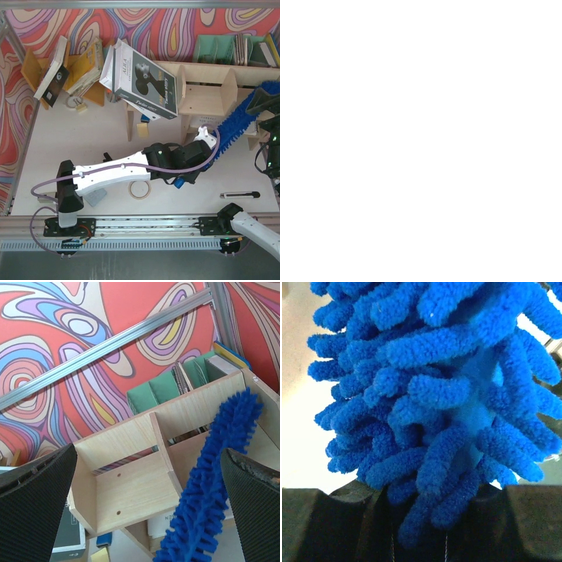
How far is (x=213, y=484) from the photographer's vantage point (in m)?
0.31

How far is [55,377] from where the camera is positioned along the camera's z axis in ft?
2.20

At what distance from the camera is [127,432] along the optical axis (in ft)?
1.54

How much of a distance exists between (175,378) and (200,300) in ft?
0.71

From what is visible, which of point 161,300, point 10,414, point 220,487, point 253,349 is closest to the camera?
point 220,487

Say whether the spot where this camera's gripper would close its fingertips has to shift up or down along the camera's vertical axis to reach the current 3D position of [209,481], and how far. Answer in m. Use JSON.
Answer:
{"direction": "down", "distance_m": 0.064}

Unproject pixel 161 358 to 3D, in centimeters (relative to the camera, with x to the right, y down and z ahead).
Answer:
(7.0, -20.2, 73.1)

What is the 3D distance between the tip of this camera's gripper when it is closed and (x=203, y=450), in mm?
229

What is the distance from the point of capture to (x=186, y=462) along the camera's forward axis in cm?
45.9

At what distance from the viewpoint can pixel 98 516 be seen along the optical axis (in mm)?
460

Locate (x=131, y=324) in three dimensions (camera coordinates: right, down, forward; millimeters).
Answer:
(-24, -278, 664)

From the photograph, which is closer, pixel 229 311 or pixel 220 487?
pixel 220 487

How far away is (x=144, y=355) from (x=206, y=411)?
346 mm

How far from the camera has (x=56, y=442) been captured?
85.6 cm

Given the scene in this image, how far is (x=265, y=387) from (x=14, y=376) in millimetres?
678

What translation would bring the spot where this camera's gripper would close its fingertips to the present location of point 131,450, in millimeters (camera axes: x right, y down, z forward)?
(-24, 43, 350)

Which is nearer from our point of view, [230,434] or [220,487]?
[220,487]

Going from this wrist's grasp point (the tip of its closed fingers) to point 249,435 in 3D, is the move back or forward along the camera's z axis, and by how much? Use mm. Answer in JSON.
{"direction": "forward", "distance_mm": 199}

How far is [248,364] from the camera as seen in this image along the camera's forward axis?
1.713 ft

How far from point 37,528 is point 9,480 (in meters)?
0.03

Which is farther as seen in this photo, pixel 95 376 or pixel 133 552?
pixel 95 376

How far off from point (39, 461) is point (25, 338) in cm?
65.8

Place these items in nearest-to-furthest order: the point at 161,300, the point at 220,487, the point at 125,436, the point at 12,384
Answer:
1. the point at 220,487
2. the point at 125,436
3. the point at 161,300
4. the point at 12,384

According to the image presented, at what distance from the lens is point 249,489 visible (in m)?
0.10

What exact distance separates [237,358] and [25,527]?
58.6 centimetres

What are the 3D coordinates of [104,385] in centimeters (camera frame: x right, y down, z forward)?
(-11.7, -11.9, 76.3)

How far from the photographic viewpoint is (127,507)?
445 millimetres
